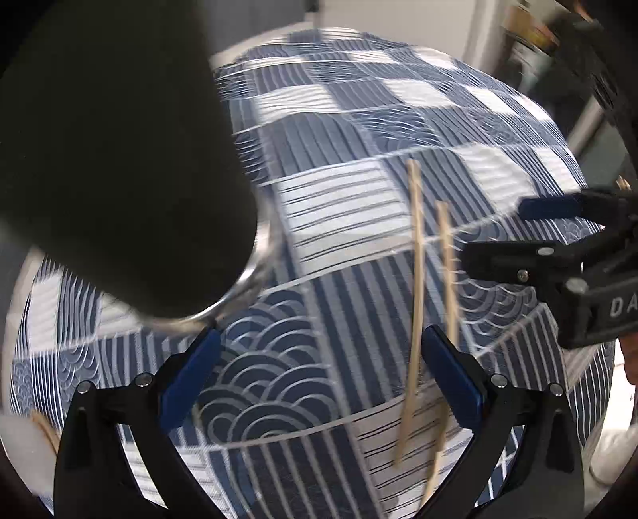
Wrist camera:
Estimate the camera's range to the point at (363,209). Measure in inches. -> 5.8 inches
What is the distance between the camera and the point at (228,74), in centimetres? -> 25.3 centimetres
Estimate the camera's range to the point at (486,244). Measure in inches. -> 3.7 inches
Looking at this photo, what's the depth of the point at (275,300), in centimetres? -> 12.3 centimetres
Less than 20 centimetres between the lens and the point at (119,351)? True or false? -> true
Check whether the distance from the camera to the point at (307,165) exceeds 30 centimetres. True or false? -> false
